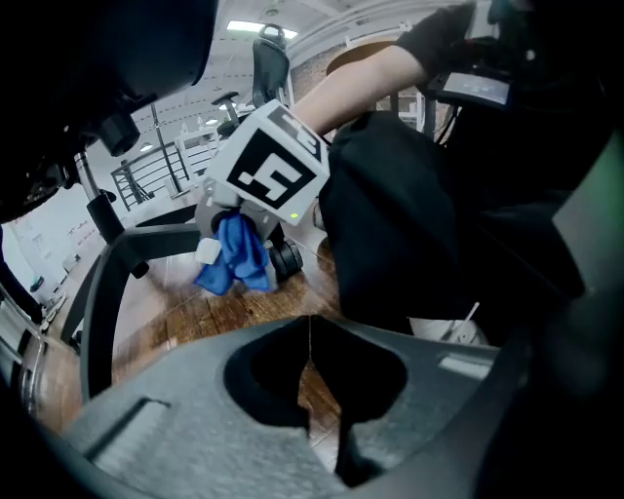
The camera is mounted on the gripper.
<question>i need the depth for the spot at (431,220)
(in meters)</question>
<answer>0.145 m</answer>
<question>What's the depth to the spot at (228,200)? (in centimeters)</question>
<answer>11.5 cm</answer>
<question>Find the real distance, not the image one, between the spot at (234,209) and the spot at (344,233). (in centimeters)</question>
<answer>16.4 cm</answer>
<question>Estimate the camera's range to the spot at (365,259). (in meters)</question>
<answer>0.201 m</answer>
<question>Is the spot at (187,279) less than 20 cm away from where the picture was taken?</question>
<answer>no</answer>
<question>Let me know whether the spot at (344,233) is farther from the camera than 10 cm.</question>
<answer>yes</answer>
